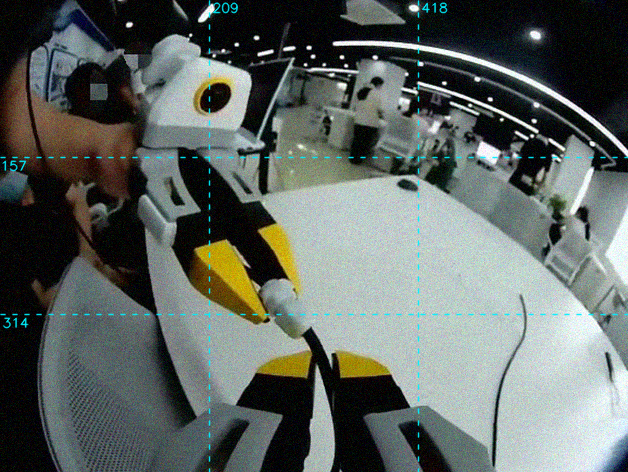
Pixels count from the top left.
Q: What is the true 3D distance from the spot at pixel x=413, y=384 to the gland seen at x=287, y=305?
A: Around 28.6 cm
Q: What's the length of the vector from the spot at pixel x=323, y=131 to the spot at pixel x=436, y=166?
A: Around 273.9 cm
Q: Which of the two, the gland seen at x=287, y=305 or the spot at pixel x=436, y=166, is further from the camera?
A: The spot at pixel x=436, y=166
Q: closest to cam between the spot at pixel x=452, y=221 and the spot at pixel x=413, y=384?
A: The spot at pixel x=413, y=384
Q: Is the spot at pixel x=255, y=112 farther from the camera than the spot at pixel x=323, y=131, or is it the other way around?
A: The spot at pixel x=323, y=131
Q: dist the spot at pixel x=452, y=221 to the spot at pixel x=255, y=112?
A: Around 75.5 cm
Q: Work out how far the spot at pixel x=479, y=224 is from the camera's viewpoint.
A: Around 79.7 cm
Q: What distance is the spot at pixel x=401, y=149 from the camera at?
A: Around 251.1 cm
